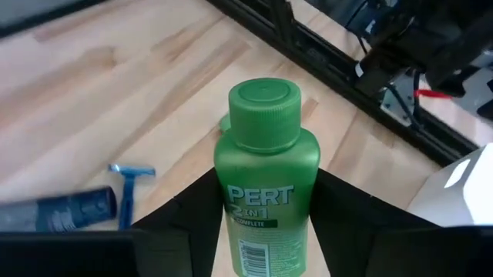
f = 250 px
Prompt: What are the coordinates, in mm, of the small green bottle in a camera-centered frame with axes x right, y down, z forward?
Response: (7, 4, 81)

